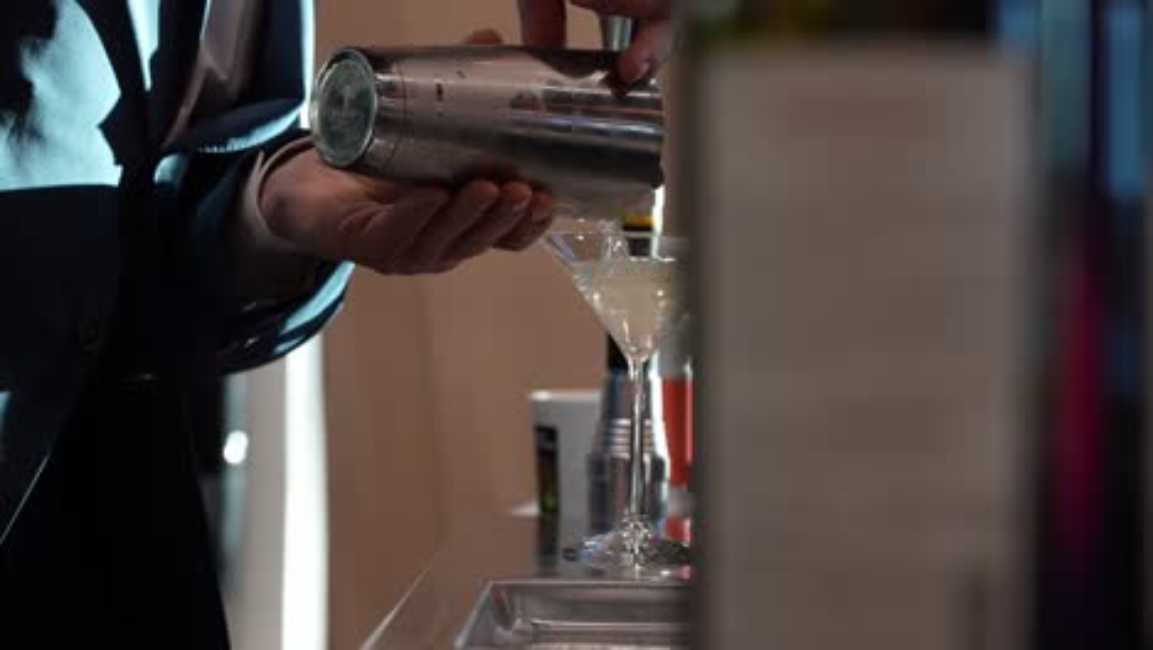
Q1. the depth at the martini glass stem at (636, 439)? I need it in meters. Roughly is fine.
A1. About 1.40 meters from the camera.

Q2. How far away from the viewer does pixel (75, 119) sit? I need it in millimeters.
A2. The camera is 1333 millimeters from pixel (75, 119).

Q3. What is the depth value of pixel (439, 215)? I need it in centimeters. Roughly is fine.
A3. It's about 126 centimeters away.

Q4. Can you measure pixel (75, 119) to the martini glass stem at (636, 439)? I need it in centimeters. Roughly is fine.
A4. 34 centimeters

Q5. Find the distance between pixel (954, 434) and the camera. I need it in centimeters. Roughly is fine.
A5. I'd say 63 centimeters.

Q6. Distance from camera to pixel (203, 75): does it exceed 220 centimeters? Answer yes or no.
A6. No

